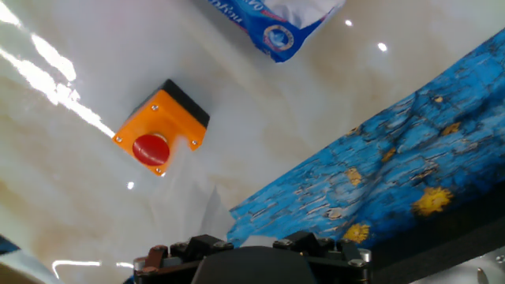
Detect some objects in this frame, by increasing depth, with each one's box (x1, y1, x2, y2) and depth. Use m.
1. blue plastic package: [208, 0, 345, 62], 0.348 m
2. blue patterned cloth: [228, 30, 505, 247], 0.463 m
3. blue patterned cloth: [0, 235, 19, 256], 0.637 m

